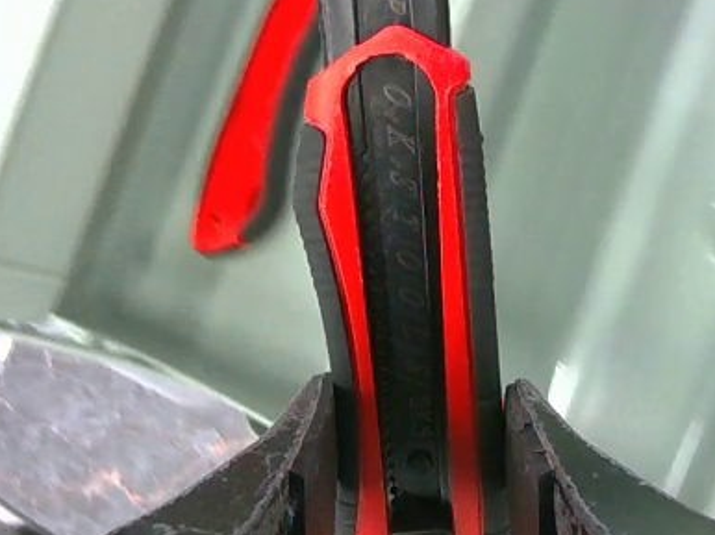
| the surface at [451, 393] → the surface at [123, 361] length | 210 mm. |
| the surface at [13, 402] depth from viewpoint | 593 mm. |
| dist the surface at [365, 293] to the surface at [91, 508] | 478 mm. |
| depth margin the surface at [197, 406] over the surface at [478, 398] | 372 mm. |
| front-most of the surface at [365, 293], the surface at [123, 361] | The surface at [365, 293]. |
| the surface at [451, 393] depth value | 132 mm. |
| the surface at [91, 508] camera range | 532 mm. |
